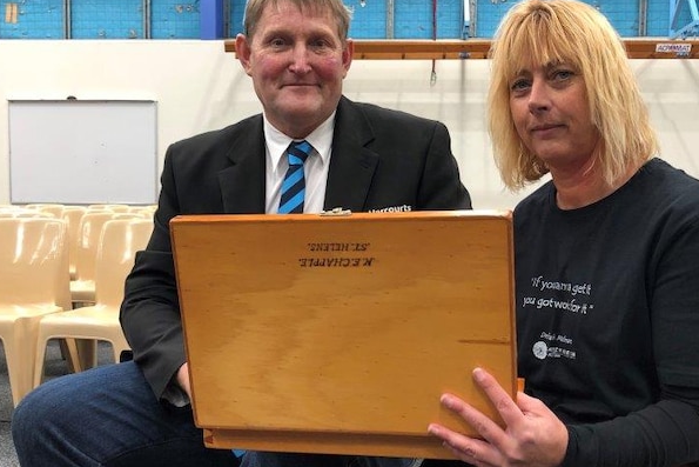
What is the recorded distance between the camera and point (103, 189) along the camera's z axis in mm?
7658

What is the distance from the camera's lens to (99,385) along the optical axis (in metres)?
1.28

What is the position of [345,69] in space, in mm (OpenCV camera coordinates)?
(-6, -306, 1377)

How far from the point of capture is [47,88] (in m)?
7.78

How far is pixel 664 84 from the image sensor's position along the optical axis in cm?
692

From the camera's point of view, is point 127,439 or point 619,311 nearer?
point 619,311

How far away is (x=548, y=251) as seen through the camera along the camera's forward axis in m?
1.10

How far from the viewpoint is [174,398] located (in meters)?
1.23

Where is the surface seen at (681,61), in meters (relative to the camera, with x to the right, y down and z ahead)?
(3.17, -1.63, 6.91)

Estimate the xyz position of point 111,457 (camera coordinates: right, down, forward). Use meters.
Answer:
(-0.39, 0.37, 1.21)

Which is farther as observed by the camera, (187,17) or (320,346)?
(187,17)

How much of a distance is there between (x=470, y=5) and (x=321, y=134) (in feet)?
23.7

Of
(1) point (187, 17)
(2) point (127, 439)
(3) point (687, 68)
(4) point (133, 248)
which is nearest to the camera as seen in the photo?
(2) point (127, 439)

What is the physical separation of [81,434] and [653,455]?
88 cm

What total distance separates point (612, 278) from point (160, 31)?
825 centimetres

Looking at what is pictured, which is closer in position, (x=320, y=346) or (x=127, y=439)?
(x=320, y=346)

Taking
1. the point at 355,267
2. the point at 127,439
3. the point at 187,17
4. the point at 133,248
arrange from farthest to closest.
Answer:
the point at 187,17, the point at 133,248, the point at 127,439, the point at 355,267

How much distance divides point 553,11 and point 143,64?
714cm

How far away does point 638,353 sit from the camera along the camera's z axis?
96cm

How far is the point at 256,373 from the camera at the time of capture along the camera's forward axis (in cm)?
87

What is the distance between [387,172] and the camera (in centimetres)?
137

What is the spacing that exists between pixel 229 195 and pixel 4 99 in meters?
7.42

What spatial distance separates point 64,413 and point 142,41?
23.0 feet
